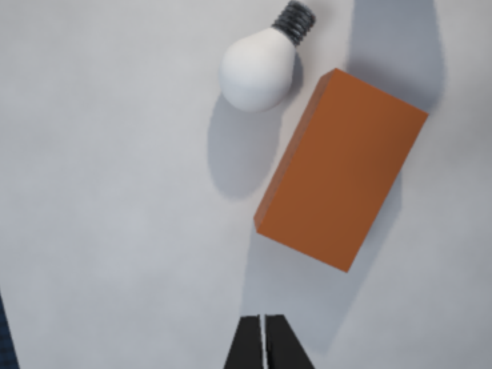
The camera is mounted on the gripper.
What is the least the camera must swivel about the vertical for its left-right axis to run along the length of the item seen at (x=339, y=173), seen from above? 65 deg
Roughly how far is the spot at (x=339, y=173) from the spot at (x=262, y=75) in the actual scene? 9cm
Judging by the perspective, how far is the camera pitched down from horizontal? 81 deg
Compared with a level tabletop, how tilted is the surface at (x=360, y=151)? 0 deg
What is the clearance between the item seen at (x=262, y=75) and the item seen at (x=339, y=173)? 2cm
